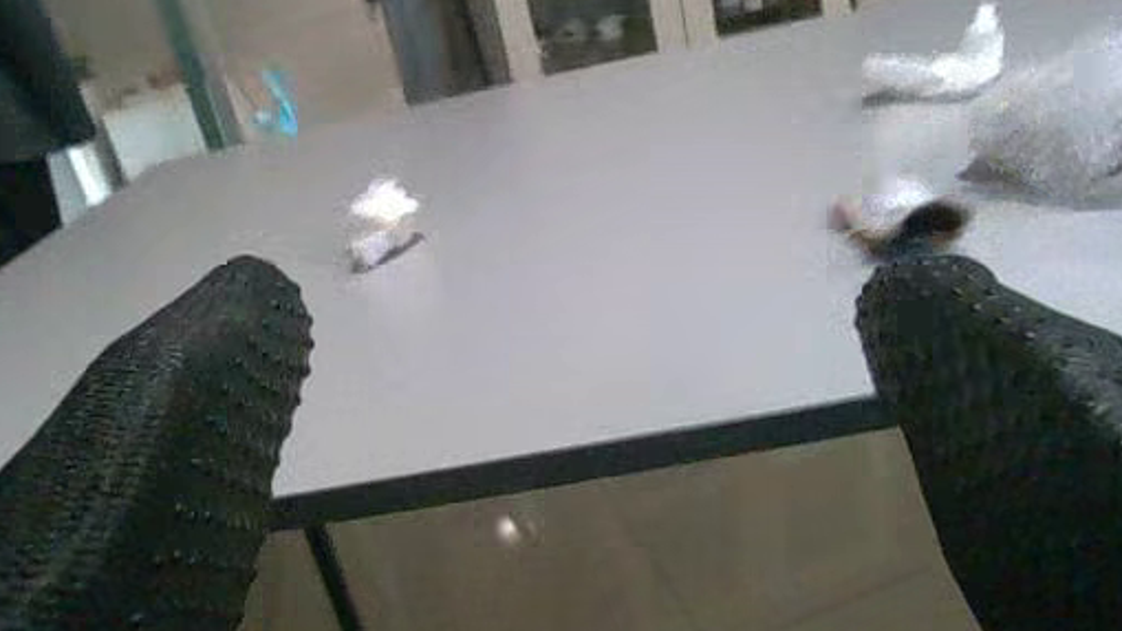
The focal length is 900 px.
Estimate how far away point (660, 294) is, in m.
0.38
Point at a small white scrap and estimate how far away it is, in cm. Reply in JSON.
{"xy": [957, 73], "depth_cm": 56.2}
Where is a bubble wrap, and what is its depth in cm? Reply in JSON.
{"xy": [1090, 124], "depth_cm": 38.0}
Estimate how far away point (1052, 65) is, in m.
0.41
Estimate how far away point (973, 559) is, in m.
0.08
